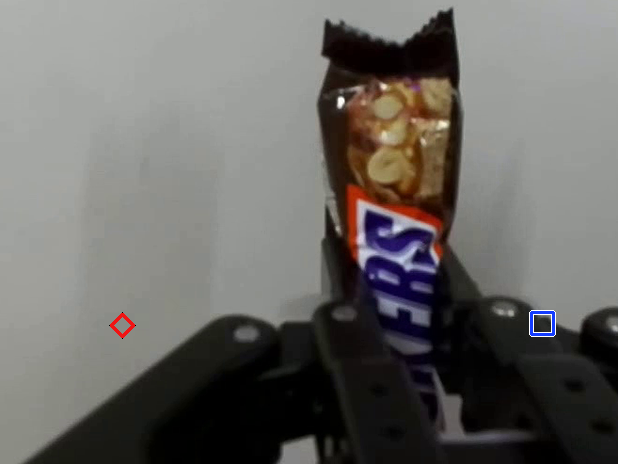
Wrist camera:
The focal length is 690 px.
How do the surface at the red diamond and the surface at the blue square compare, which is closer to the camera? the surface at the blue square
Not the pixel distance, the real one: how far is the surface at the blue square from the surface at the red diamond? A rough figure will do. 0.15 meters
